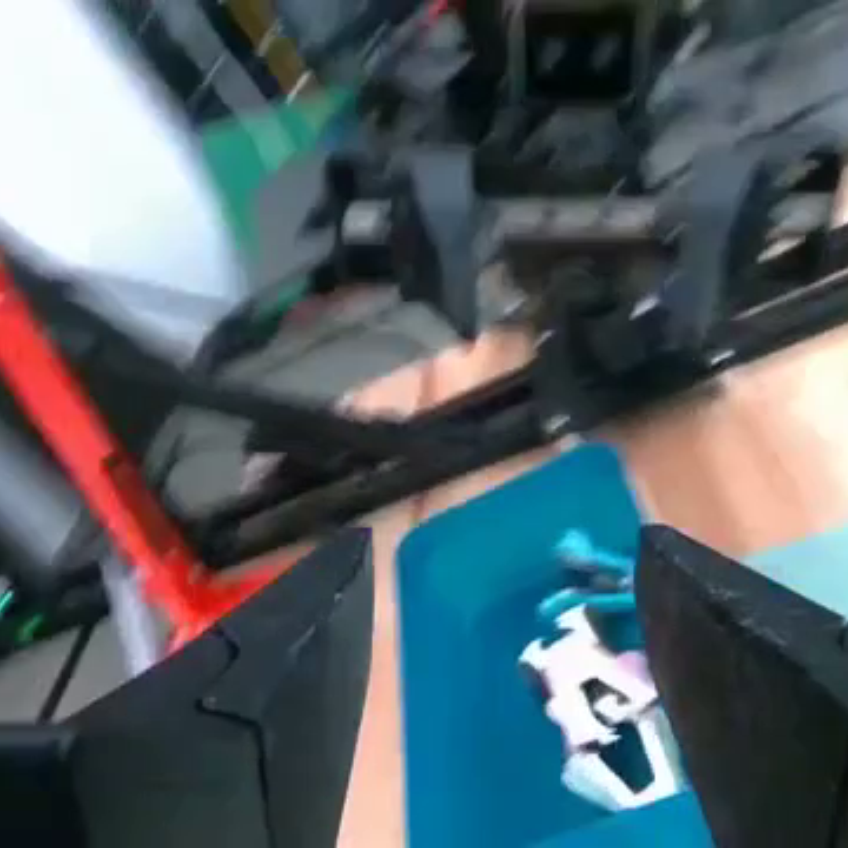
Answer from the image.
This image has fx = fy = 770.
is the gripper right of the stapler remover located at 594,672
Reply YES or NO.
NO
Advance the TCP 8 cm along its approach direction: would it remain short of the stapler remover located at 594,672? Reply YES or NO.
YES
